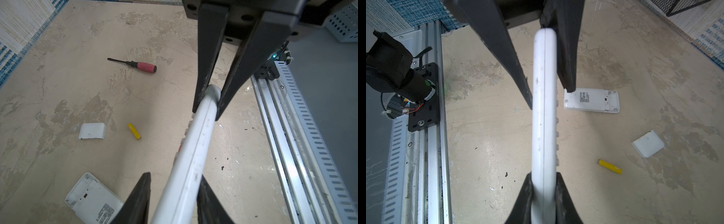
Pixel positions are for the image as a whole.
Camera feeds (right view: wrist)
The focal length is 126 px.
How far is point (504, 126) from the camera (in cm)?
30.3
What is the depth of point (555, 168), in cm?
7.8
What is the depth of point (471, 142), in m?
0.29
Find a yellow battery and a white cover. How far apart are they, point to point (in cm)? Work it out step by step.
Yellow battery: pixel (609, 166), depth ≈ 24.8 cm
White cover: pixel (647, 146), depth ≈ 25.6 cm
Offset across the image ≈ 8.8 cm
Depth offset = 25.6 - 24.8 = 0.8 cm
Straight-line distance = sqrt(offset across the image^2 + depth offset^2) = sqrt(8.8^2 + 0.8^2) = 8.8 cm
